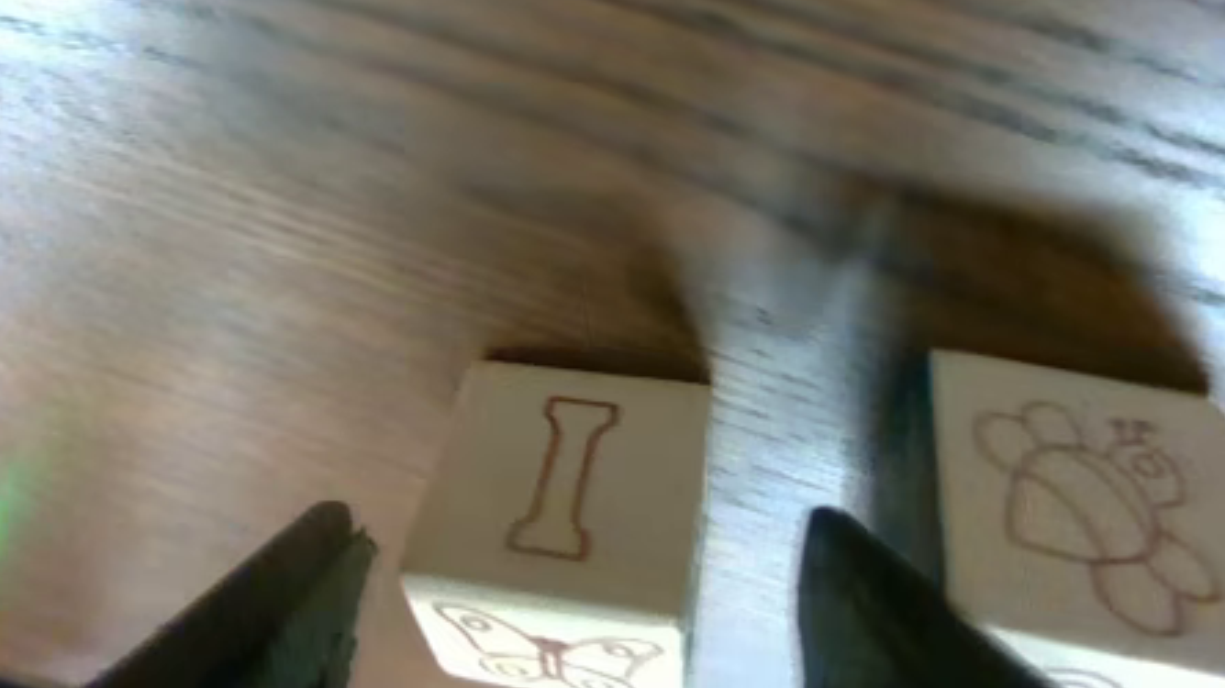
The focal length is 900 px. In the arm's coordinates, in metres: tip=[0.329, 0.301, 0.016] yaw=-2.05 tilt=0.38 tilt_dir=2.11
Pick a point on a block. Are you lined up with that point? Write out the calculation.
Block: at (554, 538)
Where the gripper would land: (571, 550)
Offset right in the image ≈ -0.002 m
Offset up in the image ≈ 0.001 m
Image right, in the arm's axes = (cos(yaw), sin(yaw)) = (cos(-2.05), sin(-2.05)) = (-0.461, -0.887)
Image up, in the arm's axes = (-sin(yaw), cos(yaw)) = (0.887, -0.461)
Move = offset right × image right + offset up × image up = -0.002 × (-0.461, -0.887) + 0.001 × (0.887, -0.461) = (0.002, 0.001) m
Goal = tip + move = (0.329, 0.301) + (0.002, 0.001) = (0.331, 0.302) m
Distance to move = √(0.002² + 0.001²) = 0.002 m
Lined up (within 0.02 m)? 0.002 < 0.02, so yes
